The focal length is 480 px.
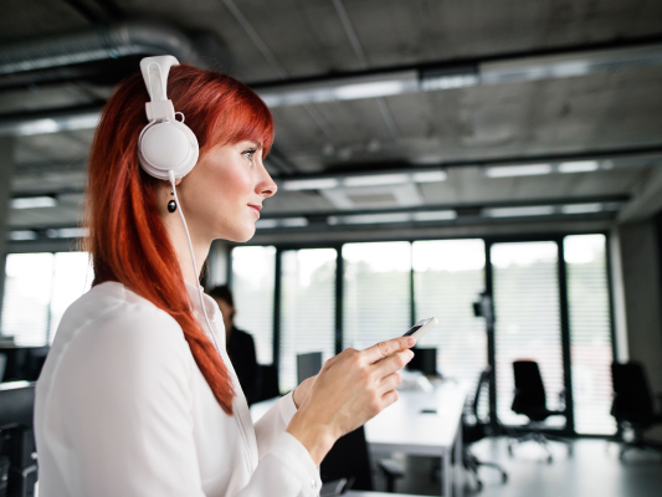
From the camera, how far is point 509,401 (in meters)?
7.56

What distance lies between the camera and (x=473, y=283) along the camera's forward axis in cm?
802

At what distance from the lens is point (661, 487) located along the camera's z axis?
486 cm

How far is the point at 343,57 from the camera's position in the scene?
3.41 m

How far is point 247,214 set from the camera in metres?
0.93

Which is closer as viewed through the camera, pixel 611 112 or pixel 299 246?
pixel 611 112

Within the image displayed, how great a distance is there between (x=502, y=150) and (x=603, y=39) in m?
2.16

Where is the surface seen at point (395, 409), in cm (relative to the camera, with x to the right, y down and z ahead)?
(50, 125, 377)

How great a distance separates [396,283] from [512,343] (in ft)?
6.88

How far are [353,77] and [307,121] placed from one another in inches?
49.9

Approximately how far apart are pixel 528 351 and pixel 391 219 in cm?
300

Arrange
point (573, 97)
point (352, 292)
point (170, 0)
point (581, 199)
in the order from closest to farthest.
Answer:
point (170, 0) < point (573, 97) < point (581, 199) < point (352, 292)

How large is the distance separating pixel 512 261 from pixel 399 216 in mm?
2030

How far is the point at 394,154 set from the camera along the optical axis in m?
5.47

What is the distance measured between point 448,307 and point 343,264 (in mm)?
2008

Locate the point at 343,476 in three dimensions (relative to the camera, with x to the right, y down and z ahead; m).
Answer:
(0.06, 1.12, 2.38)

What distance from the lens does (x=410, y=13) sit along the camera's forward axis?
2895mm

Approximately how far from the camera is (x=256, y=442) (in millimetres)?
1010

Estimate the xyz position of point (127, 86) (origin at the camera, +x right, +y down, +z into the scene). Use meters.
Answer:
(-0.37, -0.29, 0.88)

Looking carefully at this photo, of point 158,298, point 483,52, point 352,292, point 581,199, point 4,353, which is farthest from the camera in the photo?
point 352,292

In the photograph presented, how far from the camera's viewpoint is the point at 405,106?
4.21 m

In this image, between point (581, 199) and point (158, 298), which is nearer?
point (158, 298)

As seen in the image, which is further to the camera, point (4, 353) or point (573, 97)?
point (4, 353)
